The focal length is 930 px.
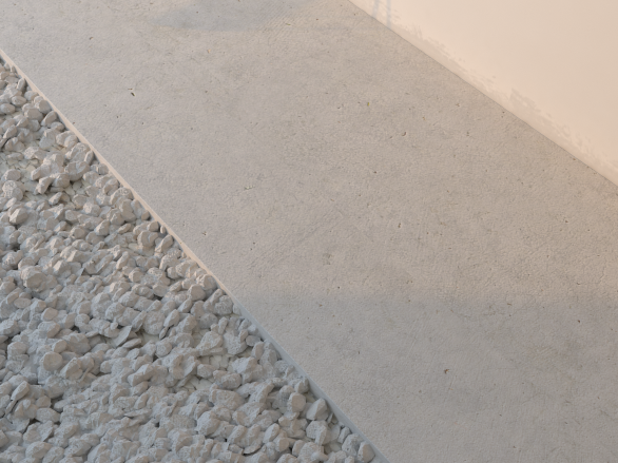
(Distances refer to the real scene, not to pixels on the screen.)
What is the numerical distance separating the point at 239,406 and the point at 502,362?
0.62 m

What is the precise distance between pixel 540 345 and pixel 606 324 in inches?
7.2

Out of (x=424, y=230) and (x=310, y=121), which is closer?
(x=424, y=230)

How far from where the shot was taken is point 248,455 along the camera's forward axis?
79.8 inches

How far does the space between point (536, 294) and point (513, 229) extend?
0.23m

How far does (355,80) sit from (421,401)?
1207mm

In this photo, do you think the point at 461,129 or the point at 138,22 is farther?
the point at 138,22

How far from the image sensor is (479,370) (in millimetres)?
2157

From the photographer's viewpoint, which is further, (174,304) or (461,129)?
(461,129)

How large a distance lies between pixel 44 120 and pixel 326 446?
1.38 meters

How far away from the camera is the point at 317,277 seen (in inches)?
92.6

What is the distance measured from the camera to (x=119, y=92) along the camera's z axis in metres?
2.88

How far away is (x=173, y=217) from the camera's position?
2.49 m

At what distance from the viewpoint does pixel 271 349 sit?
7.26 ft

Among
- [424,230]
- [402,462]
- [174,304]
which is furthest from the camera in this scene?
[424,230]

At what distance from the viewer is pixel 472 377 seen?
2142 mm

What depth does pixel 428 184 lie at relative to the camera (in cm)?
261

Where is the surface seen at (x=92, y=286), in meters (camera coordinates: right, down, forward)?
(-0.55, 0.14, 2.34)

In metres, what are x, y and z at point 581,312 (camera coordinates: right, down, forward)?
(0.67, 0.20, 2.29)

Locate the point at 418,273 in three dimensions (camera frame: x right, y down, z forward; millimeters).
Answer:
(276, 108, 2371)

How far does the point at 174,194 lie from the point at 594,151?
1166 millimetres

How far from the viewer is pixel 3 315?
227 cm

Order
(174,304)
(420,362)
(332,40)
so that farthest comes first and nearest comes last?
(332,40), (174,304), (420,362)
